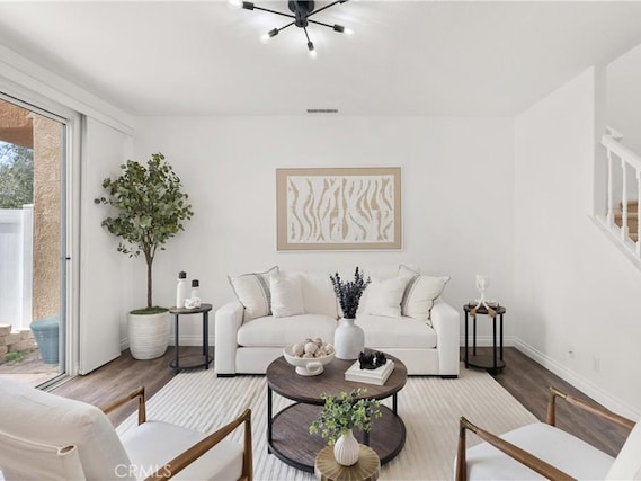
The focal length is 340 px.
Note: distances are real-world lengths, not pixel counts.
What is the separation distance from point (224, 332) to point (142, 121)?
2.79m

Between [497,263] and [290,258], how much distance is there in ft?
8.12

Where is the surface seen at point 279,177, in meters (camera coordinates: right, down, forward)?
(-0.48, -0.75, 4.13)

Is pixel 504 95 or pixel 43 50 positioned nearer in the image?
pixel 43 50

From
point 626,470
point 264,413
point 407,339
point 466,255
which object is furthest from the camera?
point 466,255

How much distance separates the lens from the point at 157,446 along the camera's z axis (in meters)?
1.46

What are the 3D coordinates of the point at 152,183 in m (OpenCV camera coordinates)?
(-1.81, -0.62, 3.80)

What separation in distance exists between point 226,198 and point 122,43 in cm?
190

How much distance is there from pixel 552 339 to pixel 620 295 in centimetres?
94

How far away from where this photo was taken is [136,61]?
2816 mm

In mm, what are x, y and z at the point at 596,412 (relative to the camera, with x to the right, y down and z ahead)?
(1187, 741, 1423)

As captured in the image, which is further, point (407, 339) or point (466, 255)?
point (466, 255)

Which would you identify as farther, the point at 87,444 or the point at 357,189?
the point at 357,189

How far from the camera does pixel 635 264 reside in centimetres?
236

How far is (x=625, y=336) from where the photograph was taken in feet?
7.95

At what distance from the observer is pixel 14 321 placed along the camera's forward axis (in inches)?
112

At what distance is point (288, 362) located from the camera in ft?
7.23

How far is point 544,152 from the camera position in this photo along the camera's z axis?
11.2 ft

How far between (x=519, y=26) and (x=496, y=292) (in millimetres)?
2795

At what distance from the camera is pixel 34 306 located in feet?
10.00

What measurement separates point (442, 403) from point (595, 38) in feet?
9.45

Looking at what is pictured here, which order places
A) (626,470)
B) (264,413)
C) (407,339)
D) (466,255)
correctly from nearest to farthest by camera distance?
(626,470) < (264,413) < (407,339) < (466,255)

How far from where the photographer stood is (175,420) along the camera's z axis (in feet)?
8.17
